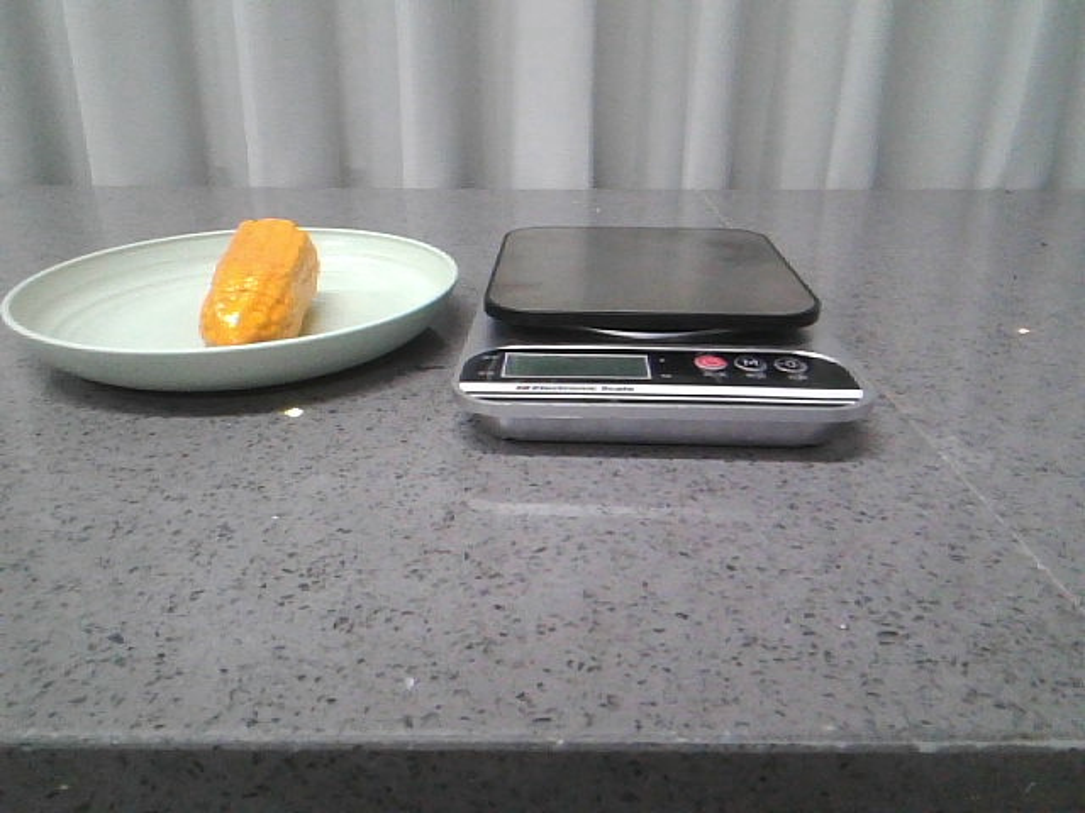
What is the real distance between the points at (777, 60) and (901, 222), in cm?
20.7
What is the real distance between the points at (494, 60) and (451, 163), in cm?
11.3
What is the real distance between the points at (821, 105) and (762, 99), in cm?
5.6
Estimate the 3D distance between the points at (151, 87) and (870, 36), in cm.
63.5
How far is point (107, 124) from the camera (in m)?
0.747
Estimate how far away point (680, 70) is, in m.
0.766
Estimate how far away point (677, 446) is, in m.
0.290
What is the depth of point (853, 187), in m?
0.762
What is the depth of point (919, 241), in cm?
84.4
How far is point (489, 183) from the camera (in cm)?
83.7
